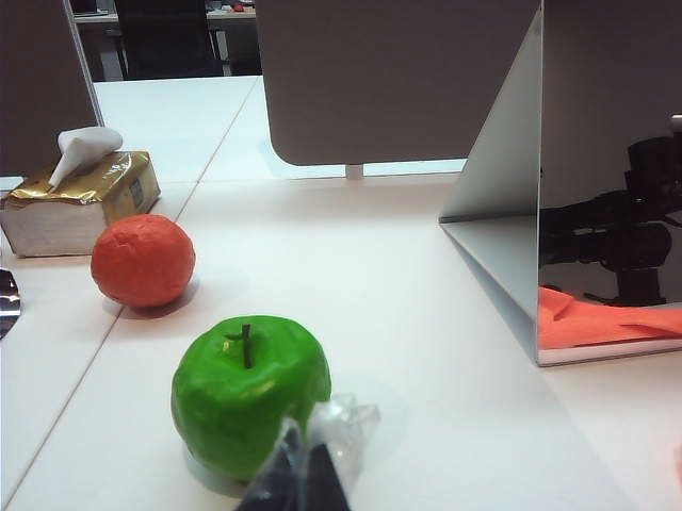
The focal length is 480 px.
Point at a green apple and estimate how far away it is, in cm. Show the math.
Pixel: (250, 393)
Endpoints: (185, 442), (311, 334)
Size in the image = √((311 - 185)² + (442 - 334)²) = 166 px
Real size ≈ 7.7 cm
Distance = focal length · real size / size in the image = 480 · 7.7 / 166 = 22.3 cm
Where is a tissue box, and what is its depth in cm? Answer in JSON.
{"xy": [80, 201], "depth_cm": 43.5}
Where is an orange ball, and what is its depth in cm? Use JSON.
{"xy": [144, 261], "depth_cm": 34.9}
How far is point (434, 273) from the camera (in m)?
0.422
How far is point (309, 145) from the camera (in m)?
0.594
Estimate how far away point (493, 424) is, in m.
0.279
